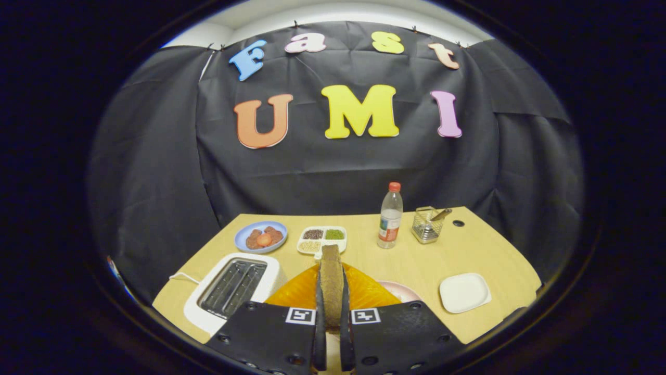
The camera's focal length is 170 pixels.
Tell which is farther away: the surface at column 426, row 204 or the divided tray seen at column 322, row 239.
surface at column 426, row 204
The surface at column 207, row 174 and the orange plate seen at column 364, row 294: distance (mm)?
962
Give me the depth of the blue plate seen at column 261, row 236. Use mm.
504
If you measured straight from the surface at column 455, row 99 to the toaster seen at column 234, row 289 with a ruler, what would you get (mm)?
1237
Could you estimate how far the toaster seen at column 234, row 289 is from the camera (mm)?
186
